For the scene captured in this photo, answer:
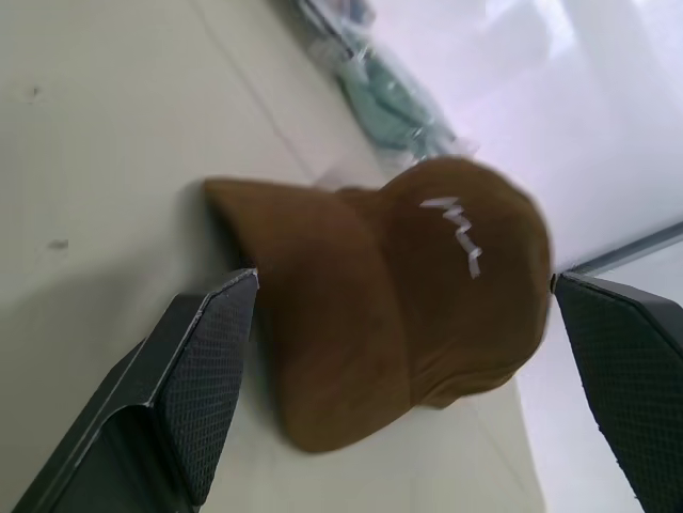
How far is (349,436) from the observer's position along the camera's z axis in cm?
17.6

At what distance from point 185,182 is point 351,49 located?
1.181 feet

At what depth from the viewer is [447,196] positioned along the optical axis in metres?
0.21

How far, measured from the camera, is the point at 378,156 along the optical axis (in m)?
0.48

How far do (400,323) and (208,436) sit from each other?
0.423 feet

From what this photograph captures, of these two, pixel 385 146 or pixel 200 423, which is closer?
pixel 200 423

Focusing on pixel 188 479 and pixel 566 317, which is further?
pixel 566 317

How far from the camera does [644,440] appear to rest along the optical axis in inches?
2.76

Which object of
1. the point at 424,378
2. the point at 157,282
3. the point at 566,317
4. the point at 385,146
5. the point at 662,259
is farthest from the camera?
the point at 662,259

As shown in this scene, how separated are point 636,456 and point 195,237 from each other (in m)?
0.15

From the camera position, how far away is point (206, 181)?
0.572ft

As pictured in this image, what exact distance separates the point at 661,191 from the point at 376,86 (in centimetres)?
66.0

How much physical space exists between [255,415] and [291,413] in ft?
0.05

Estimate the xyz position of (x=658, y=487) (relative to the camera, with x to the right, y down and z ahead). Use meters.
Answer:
(0.053, 0.038, 0.068)

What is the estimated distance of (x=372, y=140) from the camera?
1.596ft

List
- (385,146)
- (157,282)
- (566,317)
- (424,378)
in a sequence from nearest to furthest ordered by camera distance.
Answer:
(566,317) < (157,282) < (424,378) < (385,146)

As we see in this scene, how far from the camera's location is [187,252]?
0.516ft

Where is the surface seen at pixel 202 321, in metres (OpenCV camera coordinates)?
(-0.023, 0.011, 0.071)

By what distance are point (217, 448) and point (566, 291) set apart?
0.08 m

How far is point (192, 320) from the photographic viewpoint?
70 millimetres

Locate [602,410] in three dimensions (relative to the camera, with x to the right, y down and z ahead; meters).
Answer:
(0.052, 0.030, 0.081)

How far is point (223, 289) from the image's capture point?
0.276 feet

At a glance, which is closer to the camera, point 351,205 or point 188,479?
point 188,479
